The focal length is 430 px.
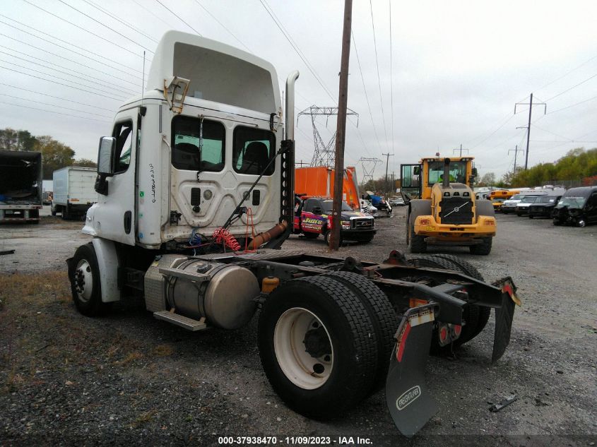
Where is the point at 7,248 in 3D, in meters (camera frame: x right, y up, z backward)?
(-8.73, -0.74, -12.82)

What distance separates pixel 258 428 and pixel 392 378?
105 cm

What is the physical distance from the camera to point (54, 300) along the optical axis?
255 inches

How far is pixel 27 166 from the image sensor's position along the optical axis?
69.9ft

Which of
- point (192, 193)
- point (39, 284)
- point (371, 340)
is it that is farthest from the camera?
point (39, 284)

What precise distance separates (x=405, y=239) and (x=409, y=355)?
44.2 feet

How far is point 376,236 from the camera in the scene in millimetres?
18844

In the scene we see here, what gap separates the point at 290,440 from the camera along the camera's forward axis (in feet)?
9.53

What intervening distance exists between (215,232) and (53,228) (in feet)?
61.0

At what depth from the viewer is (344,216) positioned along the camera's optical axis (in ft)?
51.5

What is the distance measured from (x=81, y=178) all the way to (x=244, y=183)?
76.0 feet

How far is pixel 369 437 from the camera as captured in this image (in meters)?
2.95

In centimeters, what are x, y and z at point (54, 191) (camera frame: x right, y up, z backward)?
(-1662, 216, -2906)

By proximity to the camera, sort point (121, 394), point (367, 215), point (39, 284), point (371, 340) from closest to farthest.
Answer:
point (371, 340) → point (121, 394) → point (39, 284) → point (367, 215)

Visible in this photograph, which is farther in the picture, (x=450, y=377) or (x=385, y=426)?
(x=450, y=377)

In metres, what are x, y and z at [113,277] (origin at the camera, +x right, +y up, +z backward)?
(-2.38, -0.70, -5.49)

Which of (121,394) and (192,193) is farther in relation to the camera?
(192,193)

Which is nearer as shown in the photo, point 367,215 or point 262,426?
point 262,426

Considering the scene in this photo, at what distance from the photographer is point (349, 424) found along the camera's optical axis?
3102 mm

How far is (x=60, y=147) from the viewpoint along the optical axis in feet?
248

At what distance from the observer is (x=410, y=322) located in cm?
278

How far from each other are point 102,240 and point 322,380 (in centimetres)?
386

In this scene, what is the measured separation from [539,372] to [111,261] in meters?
5.02
